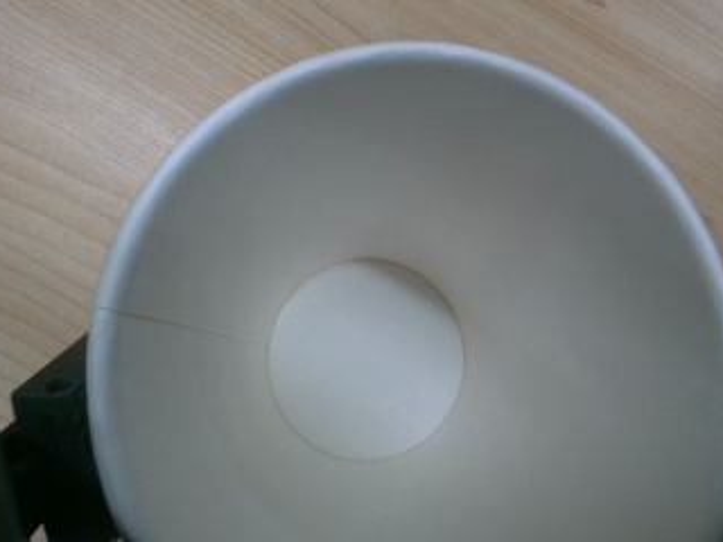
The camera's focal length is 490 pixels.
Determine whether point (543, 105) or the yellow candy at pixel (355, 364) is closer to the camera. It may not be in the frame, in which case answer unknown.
unknown
Do you have the single paper cup in sight? True or false?
true
Find the distance between point (638, 364) and the camera. [meters]
about 0.075 meters
